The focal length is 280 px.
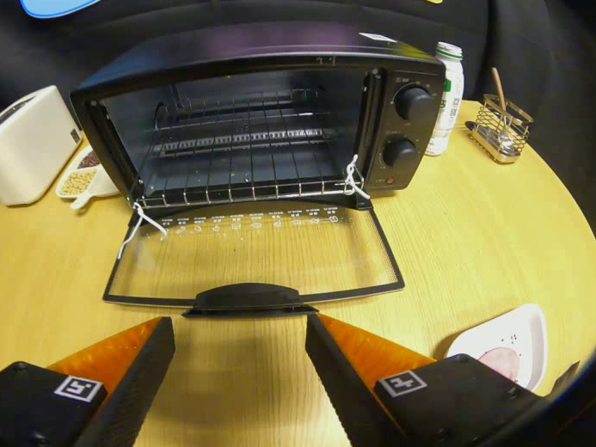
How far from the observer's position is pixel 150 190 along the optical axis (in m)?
0.286

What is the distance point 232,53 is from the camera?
0.178 m

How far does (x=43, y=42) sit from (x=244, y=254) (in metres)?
0.704

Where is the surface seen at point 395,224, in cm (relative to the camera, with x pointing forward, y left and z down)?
(32.0, -11.5, 0.3)

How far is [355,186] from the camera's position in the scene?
0.282 metres

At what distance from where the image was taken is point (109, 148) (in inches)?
8.46

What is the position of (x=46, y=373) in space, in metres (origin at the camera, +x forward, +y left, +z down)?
(0.054, 0.082, 0.065)

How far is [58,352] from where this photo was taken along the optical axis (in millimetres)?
188

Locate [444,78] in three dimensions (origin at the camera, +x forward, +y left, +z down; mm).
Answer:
(208, -149, -150)

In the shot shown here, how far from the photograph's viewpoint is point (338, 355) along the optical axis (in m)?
0.109

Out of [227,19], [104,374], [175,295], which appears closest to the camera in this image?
[104,374]

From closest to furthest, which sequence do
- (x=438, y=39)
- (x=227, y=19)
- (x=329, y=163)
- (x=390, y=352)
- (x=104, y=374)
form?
1. (x=104, y=374)
2. (x=390, y=352)
3. (x=329, y=163)
4. (x=227, y=19)
5. (x=438, y=39)

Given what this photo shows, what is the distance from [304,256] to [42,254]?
1.164ft

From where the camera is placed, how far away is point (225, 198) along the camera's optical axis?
0.916ft

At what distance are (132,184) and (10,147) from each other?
0.863ft

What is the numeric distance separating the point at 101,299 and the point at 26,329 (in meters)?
0.129

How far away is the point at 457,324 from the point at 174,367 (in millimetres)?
278

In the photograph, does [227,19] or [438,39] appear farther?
[438,39]

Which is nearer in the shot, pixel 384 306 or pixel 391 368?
pixel 391 368

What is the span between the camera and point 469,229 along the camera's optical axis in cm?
31.4

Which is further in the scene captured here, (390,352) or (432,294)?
(432,294)

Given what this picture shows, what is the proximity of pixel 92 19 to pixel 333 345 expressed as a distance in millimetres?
729

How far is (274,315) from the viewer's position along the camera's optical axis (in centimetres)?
24.3
